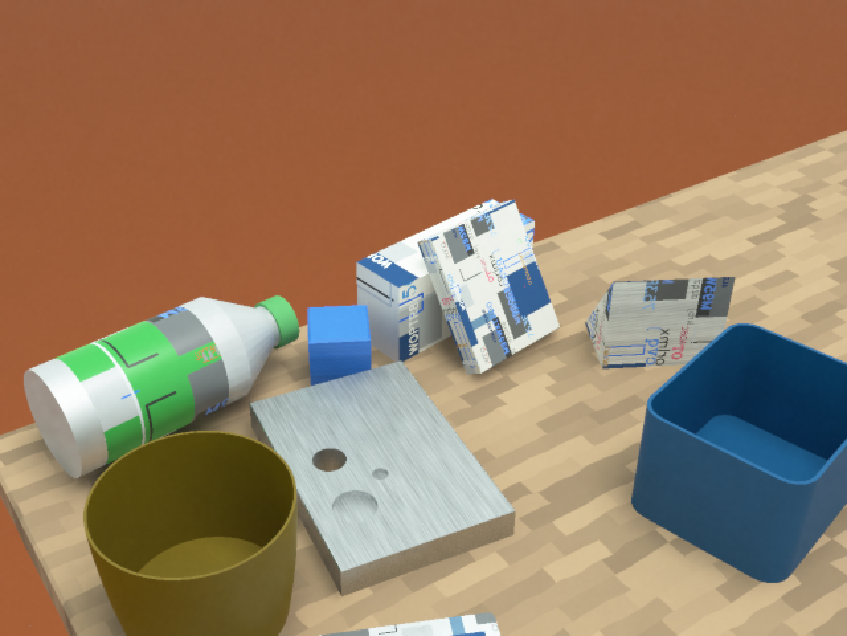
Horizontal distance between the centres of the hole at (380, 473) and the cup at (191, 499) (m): 0.110 meters
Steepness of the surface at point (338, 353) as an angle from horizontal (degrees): 90 degrees
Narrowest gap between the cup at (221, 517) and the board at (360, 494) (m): 0.018 meters
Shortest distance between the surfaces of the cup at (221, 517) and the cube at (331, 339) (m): 0.125 meters
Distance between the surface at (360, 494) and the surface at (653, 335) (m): 0.218 meters
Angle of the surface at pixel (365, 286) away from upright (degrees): 0 degrees
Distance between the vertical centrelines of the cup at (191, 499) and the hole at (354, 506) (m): 0.085 meters
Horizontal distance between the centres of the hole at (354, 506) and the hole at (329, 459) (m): 0.038 meters
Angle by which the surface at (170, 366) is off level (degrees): 46 degrees
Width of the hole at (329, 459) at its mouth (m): 0.018 meters
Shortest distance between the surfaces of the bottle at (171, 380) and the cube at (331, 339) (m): 0.005 meters
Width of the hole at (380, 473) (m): 0.009 meters
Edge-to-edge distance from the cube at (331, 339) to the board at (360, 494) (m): 0.004 meters
